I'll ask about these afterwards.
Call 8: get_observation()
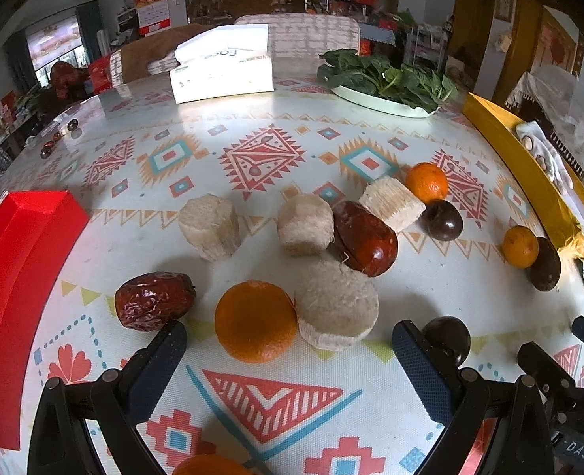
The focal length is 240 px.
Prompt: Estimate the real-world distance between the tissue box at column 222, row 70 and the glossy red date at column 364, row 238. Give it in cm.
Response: Approximately 28.4 centimetres.

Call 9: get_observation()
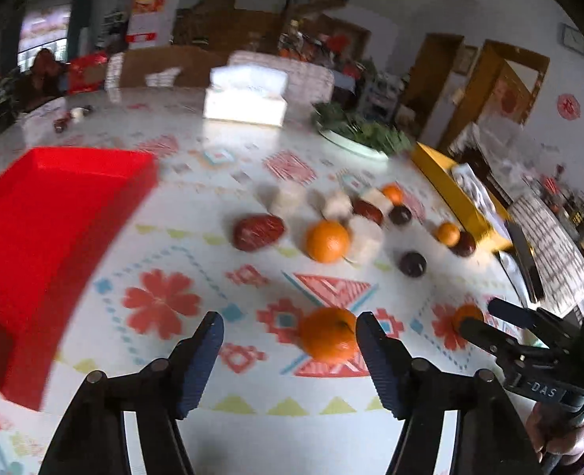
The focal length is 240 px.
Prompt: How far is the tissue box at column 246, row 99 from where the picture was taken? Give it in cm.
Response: Approximately 35.9 centimetres.

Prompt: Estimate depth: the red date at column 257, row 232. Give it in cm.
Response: Approximately 17.7 centimetres.

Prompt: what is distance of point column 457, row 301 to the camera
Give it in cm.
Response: Approximately 20.9 centimetres.

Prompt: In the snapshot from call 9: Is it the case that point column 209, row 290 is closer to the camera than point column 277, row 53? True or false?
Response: True.

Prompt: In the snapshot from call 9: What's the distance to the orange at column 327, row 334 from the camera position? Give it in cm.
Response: Approximately 12.4 centimetres.

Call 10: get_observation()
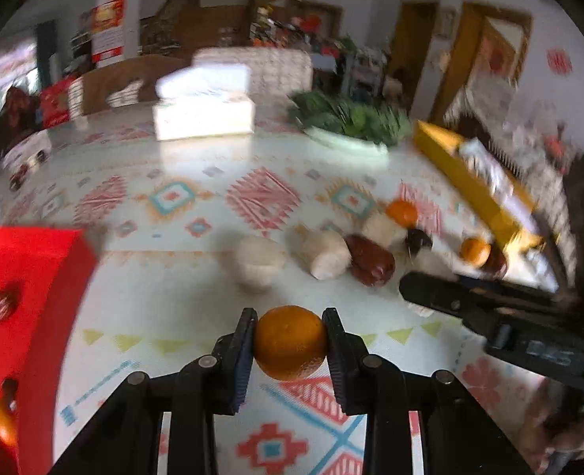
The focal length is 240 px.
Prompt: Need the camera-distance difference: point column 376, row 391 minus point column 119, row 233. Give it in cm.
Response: Approximately -11.1 centimetres.

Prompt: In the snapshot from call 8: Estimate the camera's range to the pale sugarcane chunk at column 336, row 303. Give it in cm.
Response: Approximately 8.7 centimetres.

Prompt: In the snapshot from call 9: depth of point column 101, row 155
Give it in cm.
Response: Approximately 18.8 centimetres.

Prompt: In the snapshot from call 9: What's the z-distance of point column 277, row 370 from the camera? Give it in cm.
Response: Approximately 12.7 centimetres.

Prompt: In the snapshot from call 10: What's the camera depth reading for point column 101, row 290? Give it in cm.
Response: Approximately 13.6 centimetres.

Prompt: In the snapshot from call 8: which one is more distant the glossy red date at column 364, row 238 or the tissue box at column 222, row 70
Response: The tissue box.

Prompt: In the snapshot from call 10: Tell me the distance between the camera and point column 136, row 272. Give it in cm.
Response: Approximately 15.2 centimetres.

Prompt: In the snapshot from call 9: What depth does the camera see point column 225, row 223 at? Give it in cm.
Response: Approximately 20.3 centimetres.

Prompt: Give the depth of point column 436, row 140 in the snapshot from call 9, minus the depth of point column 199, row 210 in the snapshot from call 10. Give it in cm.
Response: 218.3 centimetres.

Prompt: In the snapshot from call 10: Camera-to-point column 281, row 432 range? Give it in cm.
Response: Approximately 9.8 centimetres.

